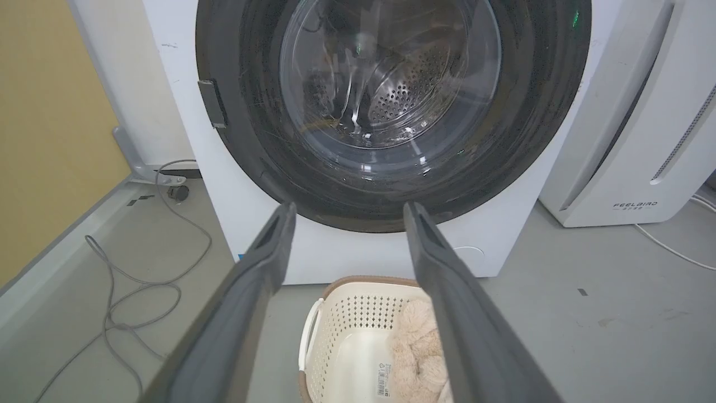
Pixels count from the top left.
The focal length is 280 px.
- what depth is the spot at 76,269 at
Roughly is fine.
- Looking through the camera, the spot at 76,269 is about 29 inches away.
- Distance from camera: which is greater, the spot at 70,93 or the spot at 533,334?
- Checking the spot at 70,93 against the spot at 533,334, the farther from the camera turns out to be the spot at 70,93.
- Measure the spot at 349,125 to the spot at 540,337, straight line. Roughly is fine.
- In the real scene, the spot at 349,125 and the spot at 540,337 are separated by 24 inches, point to point.
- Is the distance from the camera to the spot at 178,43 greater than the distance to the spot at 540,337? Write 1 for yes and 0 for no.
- 0
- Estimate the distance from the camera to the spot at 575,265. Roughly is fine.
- The camera depth at the spot at 575,265 is 28 inches.
